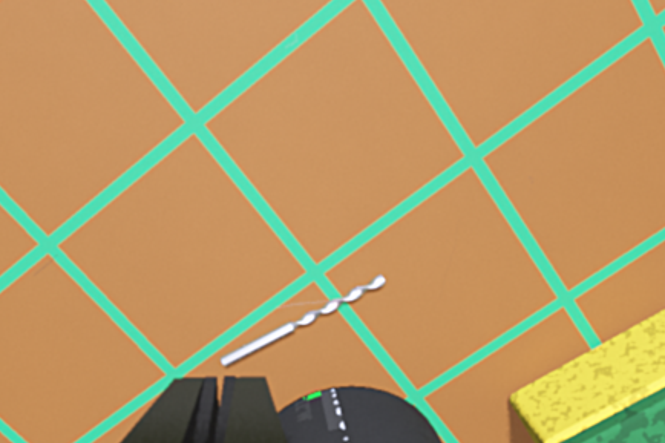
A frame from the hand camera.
Depth aside, aligning with the sponge located at <653, 437> needs a move of 113 millimetres right and 39 millimetres down.
Depth aside, aligning with point <641, 164> needs a move of 115 millimetres right and 29 millimetres up.
Depth aside, aligning with point <555, 223> needs a move of 93 millimetres right and 12 millimetres up.
The sideways correction needed to align the end effector with the drill bit located at <301, 321> is 18 millimetres right.
Along the gripper's pointing direction, the sponge located at <653, 437> lies ahead of the fingertips by 43 millimetres.
In this image, the depth of the drill bit located at <301, 321> is roughly 181 millimetres.
